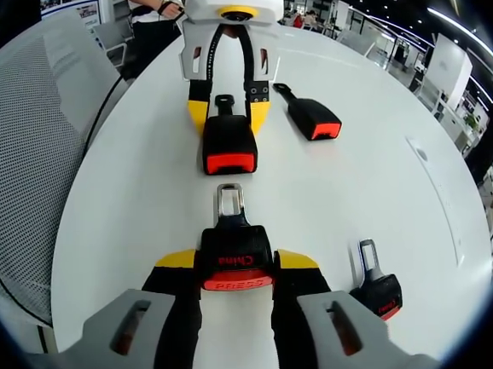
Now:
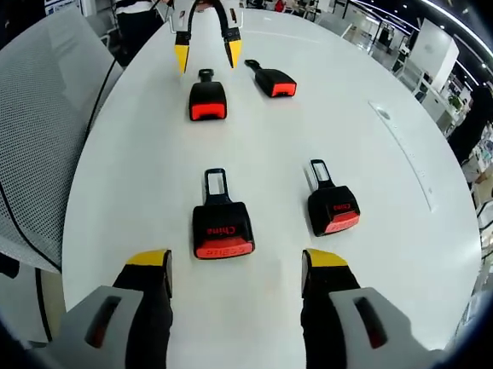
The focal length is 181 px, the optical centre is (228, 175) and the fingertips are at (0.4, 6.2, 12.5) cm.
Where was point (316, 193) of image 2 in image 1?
[361, 287]
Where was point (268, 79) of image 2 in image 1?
[306, 117]
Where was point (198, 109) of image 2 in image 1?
[217, 160]
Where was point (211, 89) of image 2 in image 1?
[234, 128]
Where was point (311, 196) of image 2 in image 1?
[355, 291]
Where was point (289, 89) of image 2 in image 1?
[332, 131]
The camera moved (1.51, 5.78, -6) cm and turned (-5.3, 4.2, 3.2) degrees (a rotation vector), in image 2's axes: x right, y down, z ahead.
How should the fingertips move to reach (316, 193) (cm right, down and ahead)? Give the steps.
Match in image 1: (361, 287)
Lens distortion: too large to triangulate
Depth ~ 16.8 cm
Right of the camera ~ 8.8 cm
Down from the camera ~ 1.7 cm
From the fingertips = (right, down, depth) - fingertips = (8.8, 1.7, 16.8) - (0.4, 6.2, 12.5) = (8.4, -4.5, 4.3) cm
Between the fingers? no
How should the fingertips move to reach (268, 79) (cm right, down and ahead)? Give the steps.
Match in image 1: (306, 117)
Lens distortion: too large to triangulate
Depth ~ 26.2 cm
Right of the camera ~ 6.4 cm
Down from the camera ~ -15.7 cm
From the fingertips = (right, down, depth) - fingertips = (6.4, -15.7, 26.2) - (0.4, 6.2, 12.5) = (6.0, -21.9, 13.7) cm
Between the fingers? no
